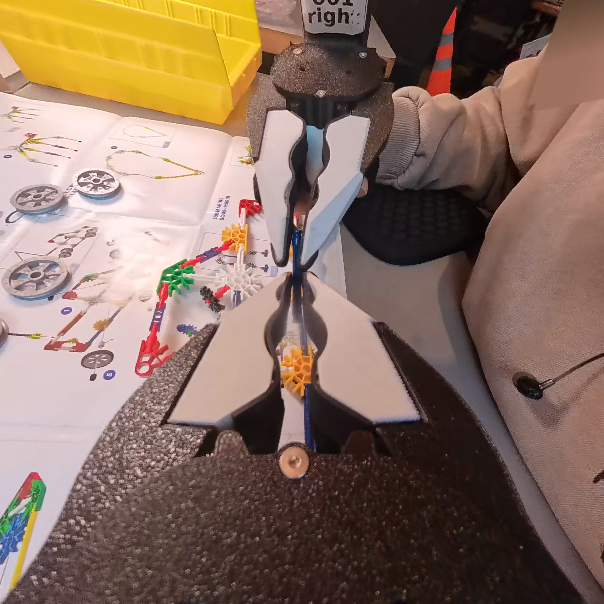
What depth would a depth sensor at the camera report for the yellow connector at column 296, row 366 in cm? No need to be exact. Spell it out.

Nineteen centimetres

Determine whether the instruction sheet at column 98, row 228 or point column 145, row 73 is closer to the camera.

The instruction sheet at column 98, row 228

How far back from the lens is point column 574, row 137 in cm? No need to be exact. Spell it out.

Eighteen centimetres

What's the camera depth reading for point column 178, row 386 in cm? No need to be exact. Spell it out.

Seven centimetres

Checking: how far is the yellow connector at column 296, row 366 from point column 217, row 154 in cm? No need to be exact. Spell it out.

Twenty-nine centimetres

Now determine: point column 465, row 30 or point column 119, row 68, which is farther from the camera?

Point column 465, row 30

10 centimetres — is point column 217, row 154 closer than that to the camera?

Nope

